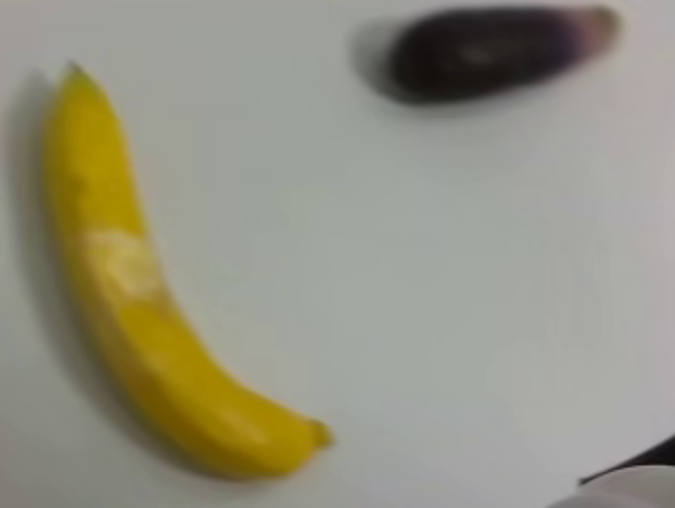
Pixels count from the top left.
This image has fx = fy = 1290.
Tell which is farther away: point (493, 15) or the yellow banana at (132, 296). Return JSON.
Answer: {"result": "point (493, 15)"}
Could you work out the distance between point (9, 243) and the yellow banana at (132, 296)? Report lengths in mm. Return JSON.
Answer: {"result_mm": 58}
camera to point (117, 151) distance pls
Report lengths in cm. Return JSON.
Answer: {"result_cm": 50.5}
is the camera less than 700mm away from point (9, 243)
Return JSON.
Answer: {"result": true}
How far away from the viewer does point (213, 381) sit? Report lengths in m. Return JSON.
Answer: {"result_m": 0.495}
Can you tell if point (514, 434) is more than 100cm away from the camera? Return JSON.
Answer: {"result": false}
